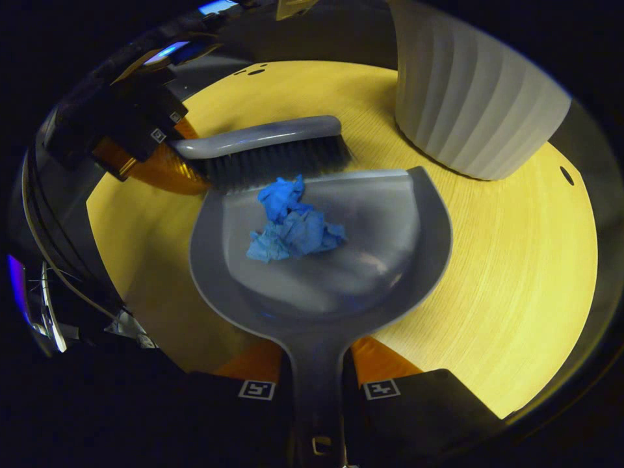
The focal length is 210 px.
Of the spot at <320, 312> and the blue paper at <291, 220>, the camera is farther from the blue paper at <291, 220>.
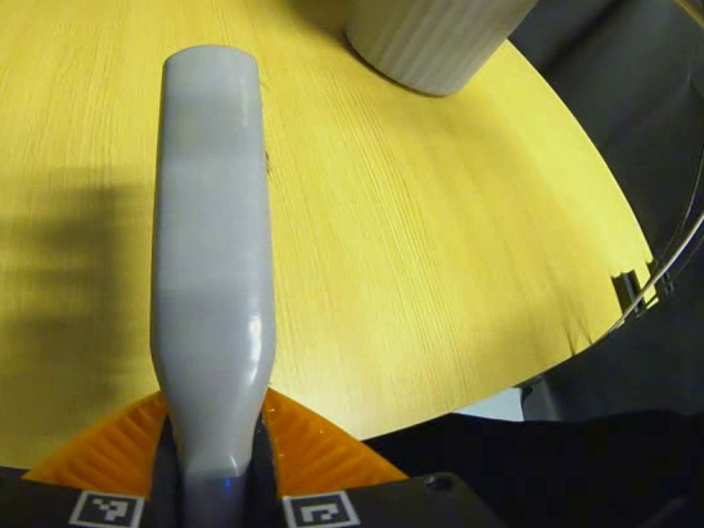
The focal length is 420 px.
Of the broom at <212, 239> and the spot at <457, 32>, the camera is farther from the spot at <457, 32>.
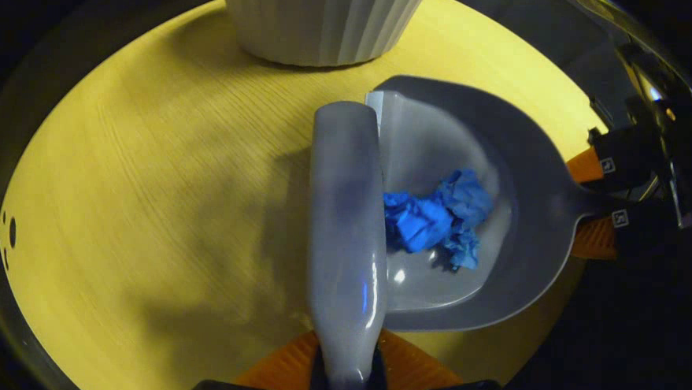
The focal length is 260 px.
Of the broom at <347, 228> and the crumpled blue paper at <435, 220>, the camera is farther from the crumpled blue paper.
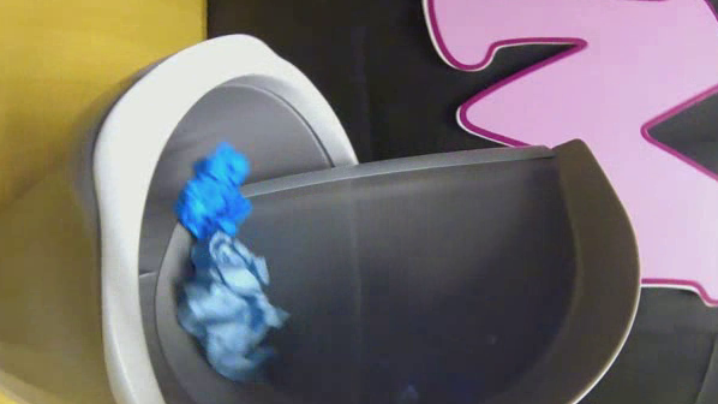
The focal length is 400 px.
Of the grey dustpan at <413, 315> and the garbage bin at <126, 194>, the camera is farther from the grey dustpan.
